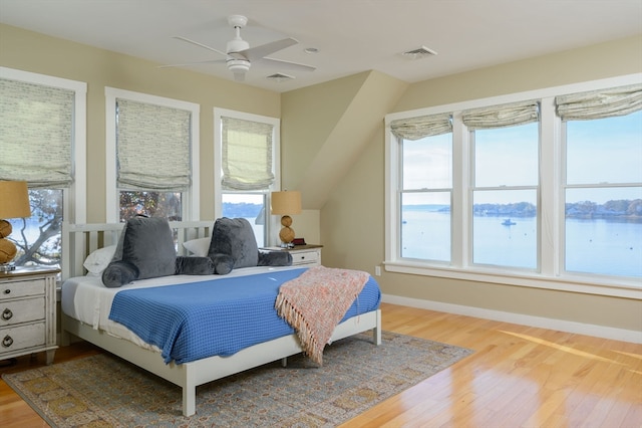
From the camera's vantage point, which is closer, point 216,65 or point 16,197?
point 16,197

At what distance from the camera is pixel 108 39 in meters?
4.02

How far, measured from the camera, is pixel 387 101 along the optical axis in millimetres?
5539

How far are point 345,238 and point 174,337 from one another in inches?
149

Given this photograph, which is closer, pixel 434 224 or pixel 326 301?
pixel 326 301

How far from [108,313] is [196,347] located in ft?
3.24

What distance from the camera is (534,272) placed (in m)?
4.64

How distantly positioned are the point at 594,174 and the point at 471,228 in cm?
131

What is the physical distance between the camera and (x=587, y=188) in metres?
4.32

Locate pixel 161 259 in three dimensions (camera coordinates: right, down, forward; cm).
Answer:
(-134, 38, 381)

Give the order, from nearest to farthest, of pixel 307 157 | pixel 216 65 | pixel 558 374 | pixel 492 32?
pixel 558 374, pixel 492 32, pixel 216 65, pixel 307 157

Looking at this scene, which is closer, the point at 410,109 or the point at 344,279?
the point at 344,279

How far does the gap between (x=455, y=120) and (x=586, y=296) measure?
224 centimetres

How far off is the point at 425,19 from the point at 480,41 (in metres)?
0.80

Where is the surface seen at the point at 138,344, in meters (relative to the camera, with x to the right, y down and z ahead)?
(-1.14, 0.81, 2.85)

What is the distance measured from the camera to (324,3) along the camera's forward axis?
130 inches

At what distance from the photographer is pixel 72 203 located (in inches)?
161

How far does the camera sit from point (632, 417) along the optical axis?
2.59m

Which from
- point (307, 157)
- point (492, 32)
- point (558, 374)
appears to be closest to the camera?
point (558, 374)

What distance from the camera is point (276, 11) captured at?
342 centimetres

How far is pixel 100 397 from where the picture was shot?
111 inches

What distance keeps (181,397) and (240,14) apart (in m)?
2.73

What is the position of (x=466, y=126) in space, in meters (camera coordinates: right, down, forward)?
(1.62, -0.97, 5.05)
